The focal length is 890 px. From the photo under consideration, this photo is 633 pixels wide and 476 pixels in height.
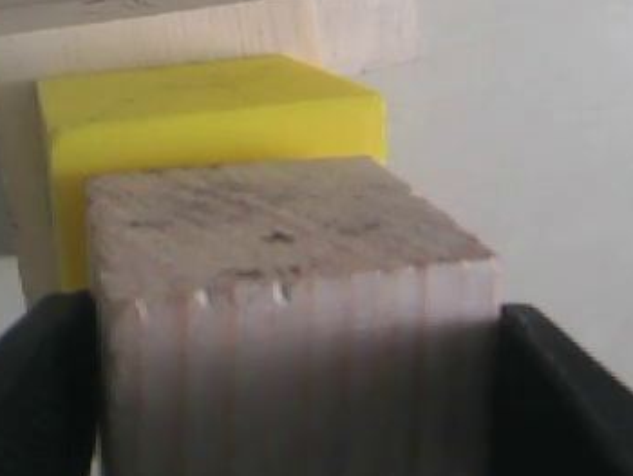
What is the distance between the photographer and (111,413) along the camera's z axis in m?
0.10

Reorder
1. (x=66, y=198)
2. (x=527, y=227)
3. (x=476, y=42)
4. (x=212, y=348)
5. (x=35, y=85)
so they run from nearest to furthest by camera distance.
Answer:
(x=212, y=348) → (x=66, y=198) → (x=35, y=85) → (x=476, y=42) → (x=527, y=227)

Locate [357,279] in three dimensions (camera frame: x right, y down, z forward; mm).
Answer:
(5, 5, 107)

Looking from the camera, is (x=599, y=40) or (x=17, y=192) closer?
(x=17, y=192)

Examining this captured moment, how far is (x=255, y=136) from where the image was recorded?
0.507ft

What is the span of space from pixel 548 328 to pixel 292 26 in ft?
0.40

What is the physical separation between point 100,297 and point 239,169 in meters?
0.05

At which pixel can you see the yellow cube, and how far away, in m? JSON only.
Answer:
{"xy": [212, 114], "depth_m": 0.152}

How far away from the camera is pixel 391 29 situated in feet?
0.86

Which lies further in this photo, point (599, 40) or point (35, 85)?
point (599, 40)

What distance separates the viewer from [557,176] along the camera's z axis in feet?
1.13

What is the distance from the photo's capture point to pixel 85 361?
11.3 cm

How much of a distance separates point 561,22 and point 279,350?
25.4 centimetres

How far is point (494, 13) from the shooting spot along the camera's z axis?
31.4cm

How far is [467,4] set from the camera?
1.016 ft

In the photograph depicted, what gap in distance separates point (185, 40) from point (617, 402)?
139 millimetres

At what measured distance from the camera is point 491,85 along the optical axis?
0.32 metres

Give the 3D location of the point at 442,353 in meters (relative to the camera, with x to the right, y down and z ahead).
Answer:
(0.016, 0.014, 0.114)
